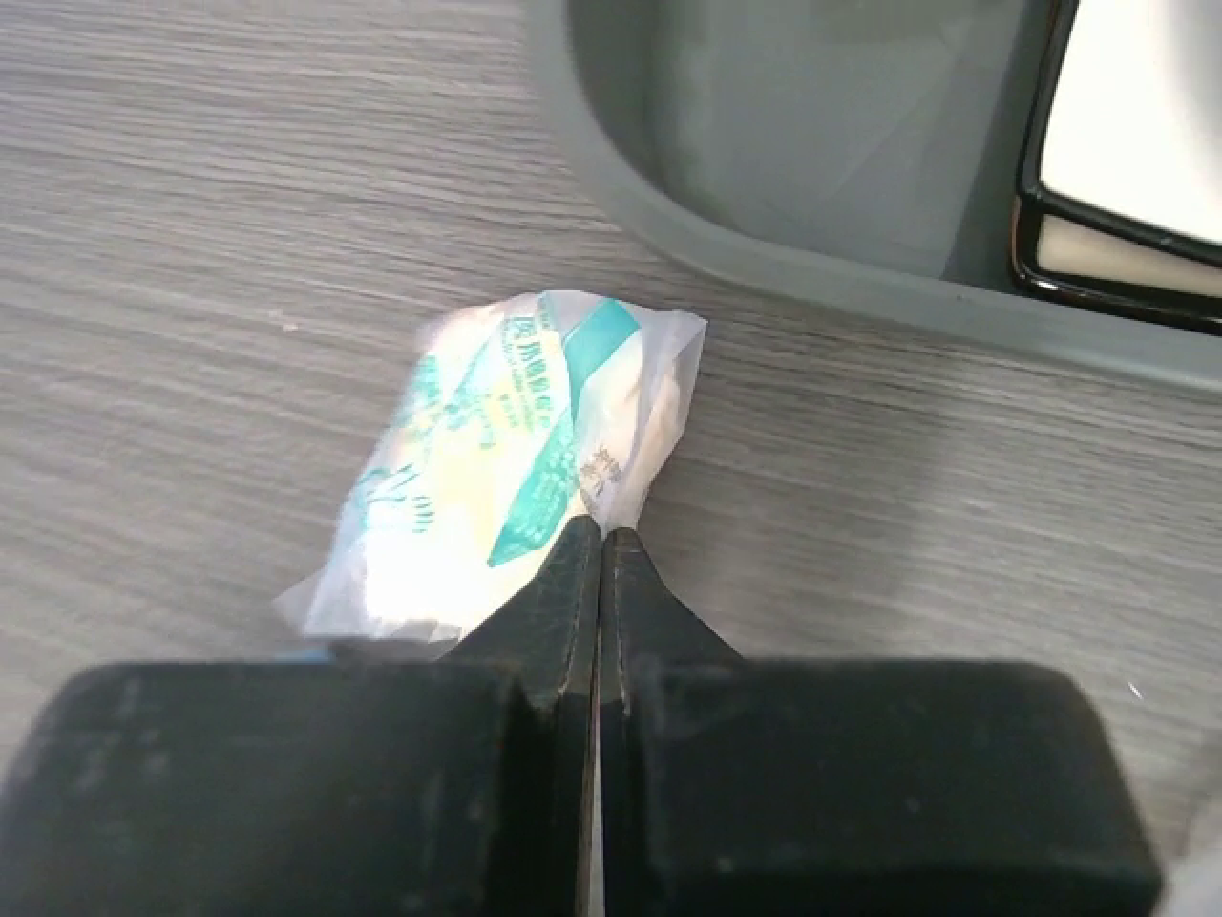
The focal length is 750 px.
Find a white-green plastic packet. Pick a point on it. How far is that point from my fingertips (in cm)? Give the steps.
Where the fingertips would meet: pixel (599, 548), depth ≈ 14.9 cm
White-green plastic packet: pixel (541, 415), depth ≈ 15.5 cm
Ahead = object depth − fingertip depth = 15.5 − 14.9 = 0.6 cm
Right of the fingertips ≈ -1.2 cm
Down from the fingertips ≈ -2.7 cm
Straight-line distance = √(ahead² + right² + down²) = √(0.6² + (-1.2)² + (-2.7)²) = 3.0 cm
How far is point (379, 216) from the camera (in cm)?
21.8
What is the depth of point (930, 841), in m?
0.029
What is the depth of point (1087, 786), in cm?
3.1
